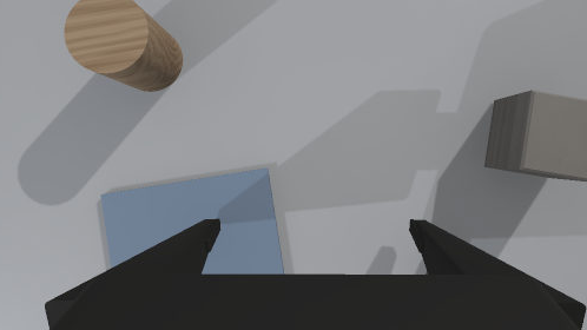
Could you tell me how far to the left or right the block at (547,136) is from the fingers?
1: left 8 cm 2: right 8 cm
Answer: 2: right 8 cm
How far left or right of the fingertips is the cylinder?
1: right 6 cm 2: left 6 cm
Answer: 2: left 6 cm
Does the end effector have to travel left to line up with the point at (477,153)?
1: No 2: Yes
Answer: 1: No
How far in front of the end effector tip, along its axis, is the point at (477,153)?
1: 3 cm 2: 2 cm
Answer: 2: 2 cm
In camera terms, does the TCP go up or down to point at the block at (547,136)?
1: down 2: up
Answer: 2: up
